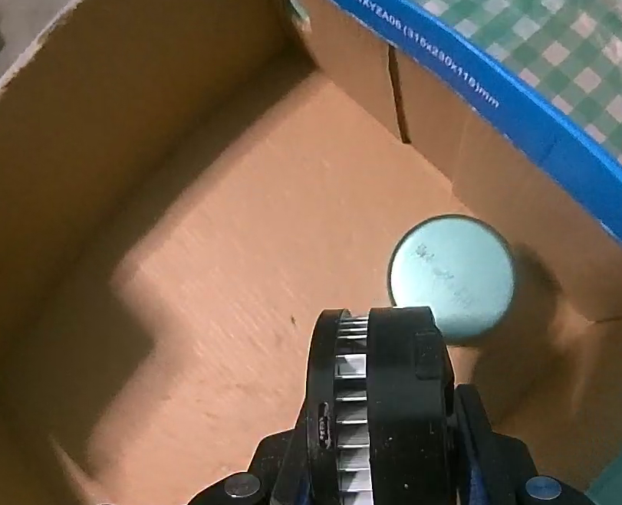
Question: Which is closer to the camera if you compare the open cardboard box at (x=120, y=44) and the pale green round tin at (x=451, y=274)?
Answer: the pale green round tin

Question: Compute the depth of the spot at (x=521, y=358) in camera coordinates. Measure in cm.
Answer: 19.1 cm

Question: In this picture, how far from the camera is the spot at (x=189, y=480) in cm?
Answer: 21.5 cm

